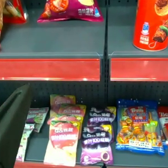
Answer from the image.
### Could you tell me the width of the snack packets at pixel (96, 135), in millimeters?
118 mm

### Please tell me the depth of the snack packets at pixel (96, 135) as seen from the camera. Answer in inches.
26.5 in

